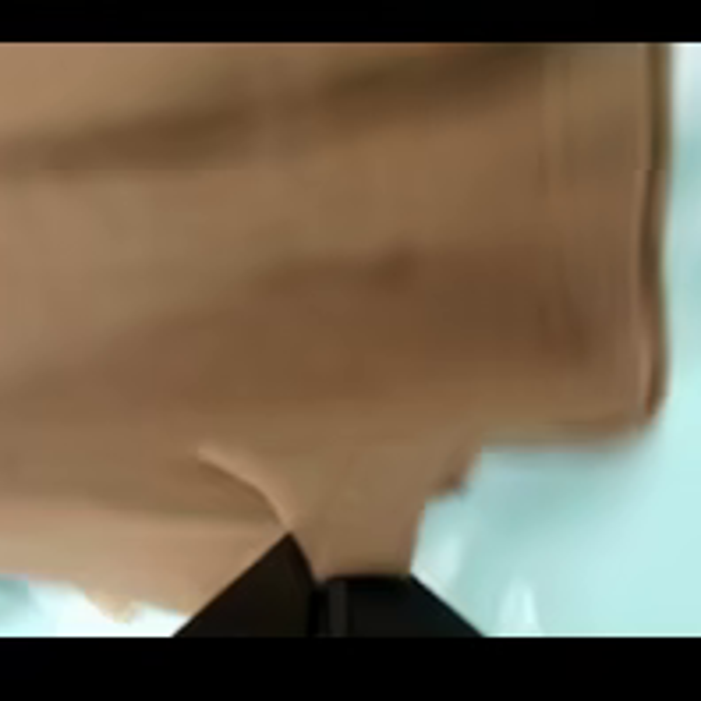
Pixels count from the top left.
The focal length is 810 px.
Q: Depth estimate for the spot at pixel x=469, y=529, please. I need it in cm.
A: About 23 cm.
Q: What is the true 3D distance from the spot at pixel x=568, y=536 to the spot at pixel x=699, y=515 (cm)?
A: approx 3 cm
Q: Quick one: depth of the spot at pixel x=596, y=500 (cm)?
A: Around 21 cm.
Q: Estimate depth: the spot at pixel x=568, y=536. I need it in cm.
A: Close to 21 cm.
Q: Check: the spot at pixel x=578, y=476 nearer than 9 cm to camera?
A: no
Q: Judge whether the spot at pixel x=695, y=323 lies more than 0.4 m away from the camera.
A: no
